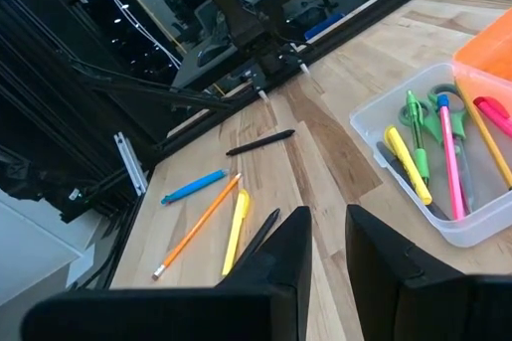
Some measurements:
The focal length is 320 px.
Q1. Which side of the fingers is the pink pen at [489, 105] on, and how far over?
A1. right: 176 mm

Q2. What advance is still needed to bring the fingertips level with the yellow marker at [394, 141]?
A2. about 235 mm

Q3. How much more must the gripper move forward for its fingers to be level with the pink pen at [489, 105]?
A3. about 211 mm

Q4. If I wanted my jaws lined up with the yellow marker at [394, 141], how far would I slide sideways?
A4. right: 95 mm

